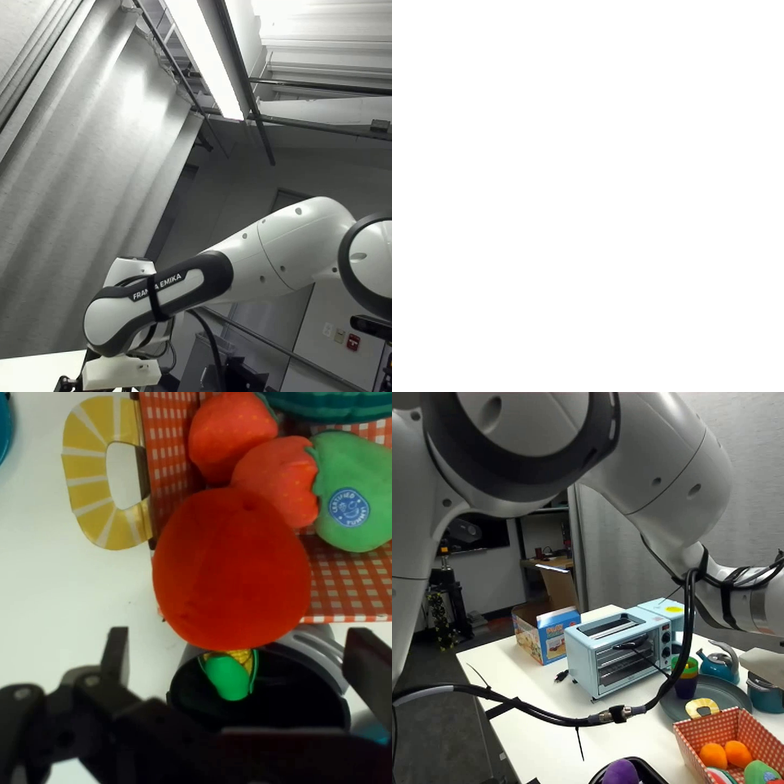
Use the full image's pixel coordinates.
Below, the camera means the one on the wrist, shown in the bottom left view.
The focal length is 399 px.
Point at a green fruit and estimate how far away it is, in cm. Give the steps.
Location: (370, 493)
Endpoints: (362, 437), (375, 548)
Size in the image = √((375 − 362)² + (548 − 437)²) = 112 px
Actual size ≈ 6.7 cm
Depth = focal length × actual size / size in the image = 399 × 6.7 / 112 = 23.9 cm
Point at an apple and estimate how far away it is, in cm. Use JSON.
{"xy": [232, 571], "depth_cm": 17.0}
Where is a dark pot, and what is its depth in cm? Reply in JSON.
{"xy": [280, 697], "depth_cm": 31.1}
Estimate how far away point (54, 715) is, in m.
0.110
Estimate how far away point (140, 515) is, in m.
0.217
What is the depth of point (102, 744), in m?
0.117
